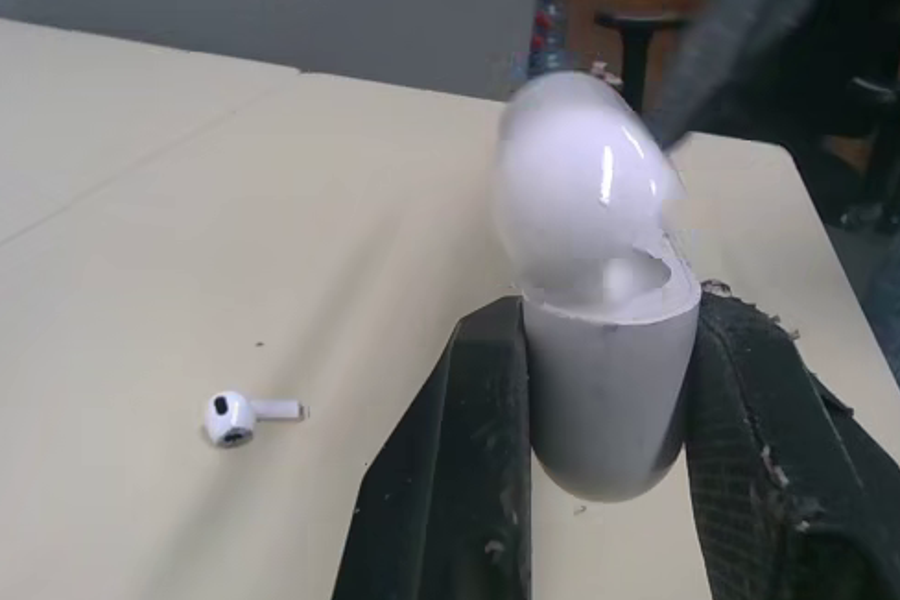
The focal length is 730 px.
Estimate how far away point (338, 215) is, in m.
0.372
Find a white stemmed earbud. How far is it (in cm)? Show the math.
Pixel: (231, 414)
Edge pixels: (205, 419), (303, 419)
Size in pixels = 303 - 205 = 98 px
Real size ≈ 3.0 cm
Distance from the camera = focal length * real size / size in pixels = 730 * 3.0 / 98 = 22.3 cm
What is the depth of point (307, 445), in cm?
23.0
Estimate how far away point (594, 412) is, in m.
0.077
